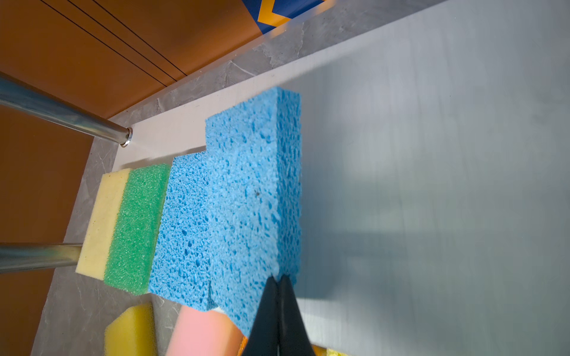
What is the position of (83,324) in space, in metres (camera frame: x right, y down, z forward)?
(-0.350, 0.257, 0.359)

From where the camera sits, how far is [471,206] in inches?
3.89

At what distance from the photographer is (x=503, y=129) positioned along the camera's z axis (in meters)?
0.10

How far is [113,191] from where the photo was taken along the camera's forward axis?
9.60 inches

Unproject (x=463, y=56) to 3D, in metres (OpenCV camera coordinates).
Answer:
(0.108, -0.063, 0.117)

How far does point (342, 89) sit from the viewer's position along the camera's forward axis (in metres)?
0.15

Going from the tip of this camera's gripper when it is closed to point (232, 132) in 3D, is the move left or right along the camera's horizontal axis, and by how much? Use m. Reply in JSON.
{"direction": "left", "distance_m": 0.025}

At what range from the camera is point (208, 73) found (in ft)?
1.20

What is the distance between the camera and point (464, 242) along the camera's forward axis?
0.317 feet

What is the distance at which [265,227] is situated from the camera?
0.09 m

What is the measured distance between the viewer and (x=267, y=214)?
9.3 centimetres

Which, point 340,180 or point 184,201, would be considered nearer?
point 340,180

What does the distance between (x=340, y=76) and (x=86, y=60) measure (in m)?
0.53

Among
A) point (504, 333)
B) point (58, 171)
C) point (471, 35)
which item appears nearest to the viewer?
point (504, 333)

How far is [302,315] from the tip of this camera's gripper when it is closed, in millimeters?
47

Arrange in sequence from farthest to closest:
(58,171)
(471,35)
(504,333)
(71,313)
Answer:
(58,171) → (71,313) → (471,35) → (504,333)

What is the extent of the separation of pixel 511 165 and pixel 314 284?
116 millimetres

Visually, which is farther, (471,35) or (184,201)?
(184,201)

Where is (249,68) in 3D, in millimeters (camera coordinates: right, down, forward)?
(-45, -153, 312)

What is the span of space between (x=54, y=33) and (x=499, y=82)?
23.87 inches

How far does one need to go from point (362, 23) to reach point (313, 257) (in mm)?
250

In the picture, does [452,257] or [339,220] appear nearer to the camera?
[452,257]

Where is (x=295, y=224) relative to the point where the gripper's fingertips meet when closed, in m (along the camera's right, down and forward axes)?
(0.009, -0.027, 0.001)

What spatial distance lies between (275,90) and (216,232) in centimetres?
8.9

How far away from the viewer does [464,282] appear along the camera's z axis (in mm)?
93

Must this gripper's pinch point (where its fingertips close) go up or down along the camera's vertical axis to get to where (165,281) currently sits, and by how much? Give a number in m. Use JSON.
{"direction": "down", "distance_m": 0.037}

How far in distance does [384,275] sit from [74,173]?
2.541 ft
